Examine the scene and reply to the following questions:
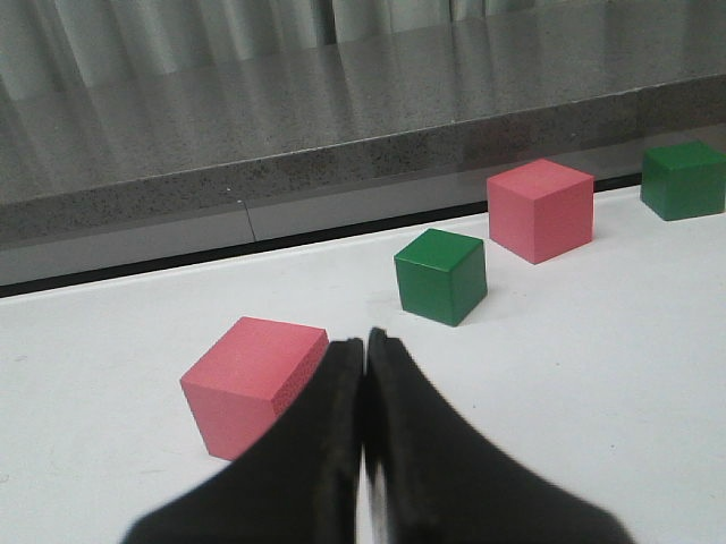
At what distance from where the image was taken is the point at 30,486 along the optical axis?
0.34 meters

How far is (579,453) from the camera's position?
0.29m

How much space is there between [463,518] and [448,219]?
0.51 m

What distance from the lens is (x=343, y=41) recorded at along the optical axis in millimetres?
1084

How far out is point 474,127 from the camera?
0.51 meters

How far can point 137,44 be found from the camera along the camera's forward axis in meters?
1.10

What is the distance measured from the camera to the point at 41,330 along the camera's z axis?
49.5cm

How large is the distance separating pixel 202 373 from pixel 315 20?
90.6 cm

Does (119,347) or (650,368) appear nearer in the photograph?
(650,368)

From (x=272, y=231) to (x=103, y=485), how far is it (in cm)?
28.2

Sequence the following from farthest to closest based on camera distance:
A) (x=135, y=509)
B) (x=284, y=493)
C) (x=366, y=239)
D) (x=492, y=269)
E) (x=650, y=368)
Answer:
(x=366, y=239), (x=492, y=269), (x=650, y=368), (x=135, y=509), (x=284, y=493)

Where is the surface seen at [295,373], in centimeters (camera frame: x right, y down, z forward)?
(-3.7, 6.9, 30.2)

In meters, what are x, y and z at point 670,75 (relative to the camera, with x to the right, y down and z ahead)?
(0.289, -0.162, 0.529)

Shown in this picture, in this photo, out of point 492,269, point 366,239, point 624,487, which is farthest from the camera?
point 366,239

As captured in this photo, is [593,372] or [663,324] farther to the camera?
[663,324]

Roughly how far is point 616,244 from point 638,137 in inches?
4.77

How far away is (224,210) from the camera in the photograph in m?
0.54

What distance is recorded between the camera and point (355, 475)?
8.7 cm

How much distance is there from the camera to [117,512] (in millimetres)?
309

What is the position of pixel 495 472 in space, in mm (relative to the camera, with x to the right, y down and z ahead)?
(16, 28, 69)

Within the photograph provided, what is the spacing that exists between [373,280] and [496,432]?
0.623 feet

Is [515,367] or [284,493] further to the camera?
[515,367]

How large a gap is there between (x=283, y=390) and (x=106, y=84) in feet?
3.24
